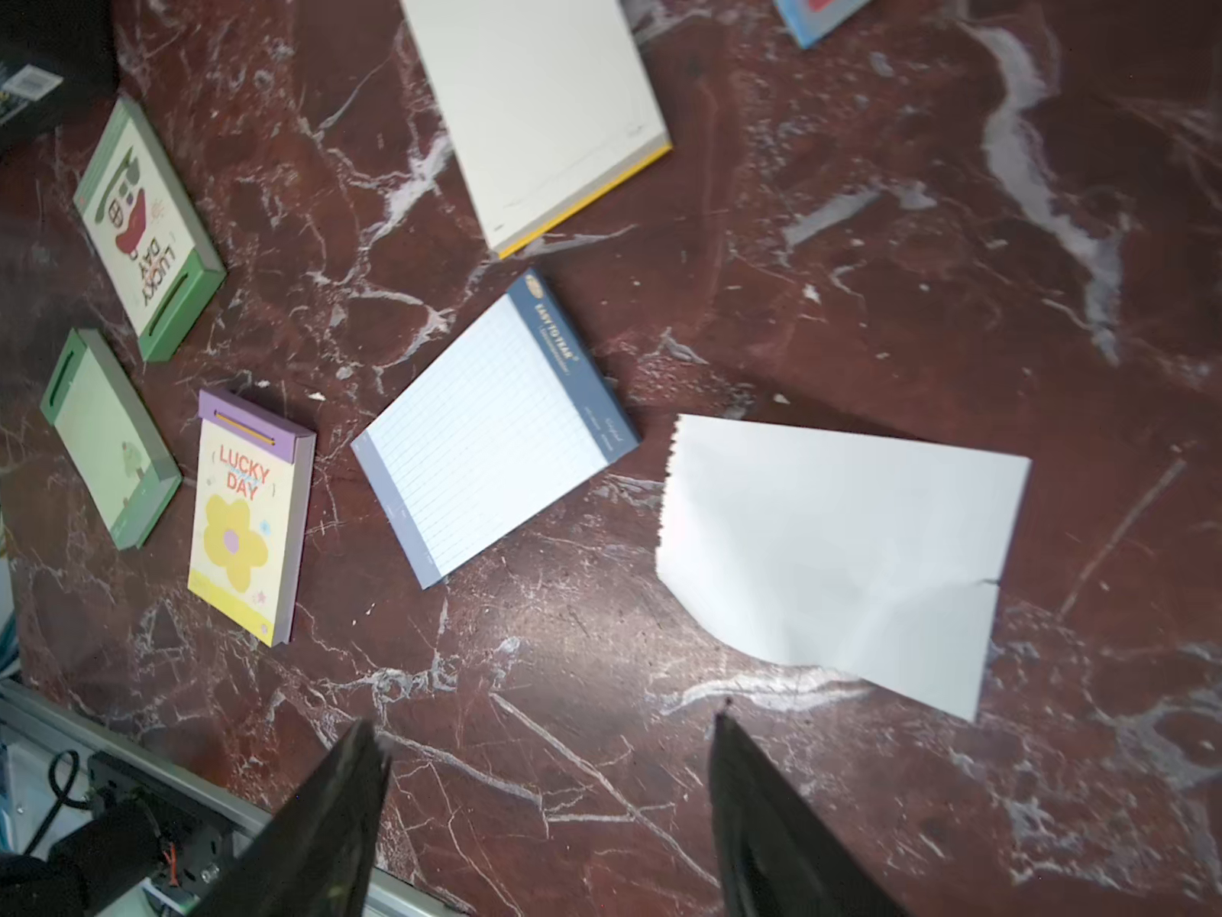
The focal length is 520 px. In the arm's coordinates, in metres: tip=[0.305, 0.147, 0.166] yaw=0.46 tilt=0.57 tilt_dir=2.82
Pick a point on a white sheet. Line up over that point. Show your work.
White sheet: pixel (835, 542)
Spot straight below the gripper: (677, 554)
Offset right in the image ≈ 0.059 m
Offset up in the image ≈ 0.011 m
Image right, in the arm's axes = (cos(yaw), sin(yaw)) = (cos(0.46), sin(0.46)) = (0.896, 0.444)
Image up, in the arm's axes = (-sin(yaw), cos(yaw)) = (-0.444, 0.896)
Move = offset right × image right + offset up × image up = 0.059 × (0.896, 0.444) + 0.011 × (-0.444, 0.896) = (0.048, 0.036) m
Target = tip + move = (0.305, 0.147) + (0.048, 0.036) = (0.353, 0.183) m
Length of the move = √(0.048² + 0.036²) = 0.060 m
Already lined up (within 0.02 m)? 0.060 ≥ 0.02, so no
